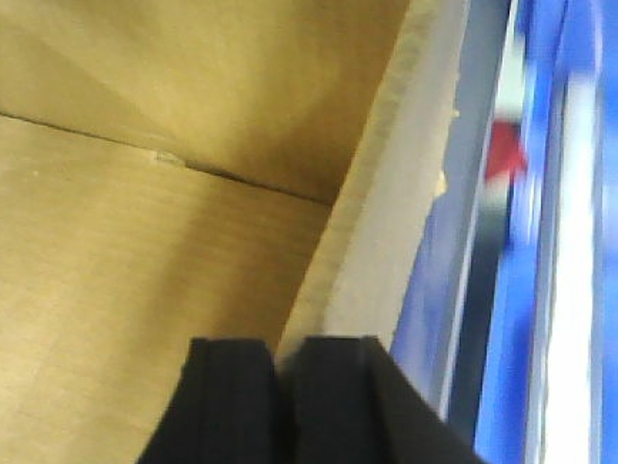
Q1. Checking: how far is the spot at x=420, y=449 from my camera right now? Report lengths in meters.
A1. 0.084 meters.

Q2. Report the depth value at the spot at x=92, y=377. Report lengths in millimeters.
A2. 319 millimeters.

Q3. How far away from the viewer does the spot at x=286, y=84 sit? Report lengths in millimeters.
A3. 293 millimeters.

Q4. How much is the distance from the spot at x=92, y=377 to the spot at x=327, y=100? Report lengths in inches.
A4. 6.4 inches.

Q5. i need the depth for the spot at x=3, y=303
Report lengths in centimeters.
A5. 34.2 centimeters.

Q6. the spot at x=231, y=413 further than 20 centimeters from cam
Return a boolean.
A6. False

